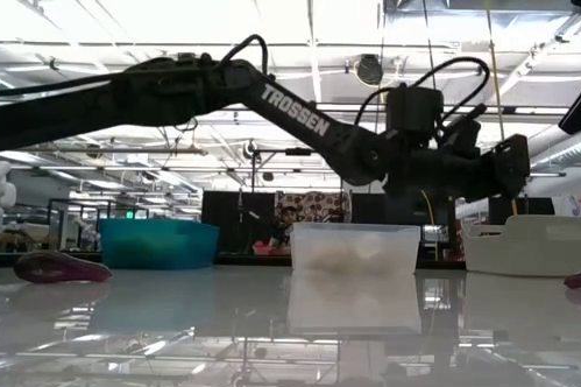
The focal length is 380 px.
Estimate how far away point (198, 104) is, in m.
0.489
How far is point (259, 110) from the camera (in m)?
0.470
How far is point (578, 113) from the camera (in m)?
0.315
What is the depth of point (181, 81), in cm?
41.1
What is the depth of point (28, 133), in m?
0.397
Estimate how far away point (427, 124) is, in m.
0.494
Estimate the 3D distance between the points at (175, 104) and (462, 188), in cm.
37.6
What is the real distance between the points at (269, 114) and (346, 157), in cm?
10.9
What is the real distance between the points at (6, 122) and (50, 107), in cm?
4.3
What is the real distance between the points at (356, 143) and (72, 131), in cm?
32.3
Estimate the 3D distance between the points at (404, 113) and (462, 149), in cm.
9.3
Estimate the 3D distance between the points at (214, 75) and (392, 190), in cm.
25.7
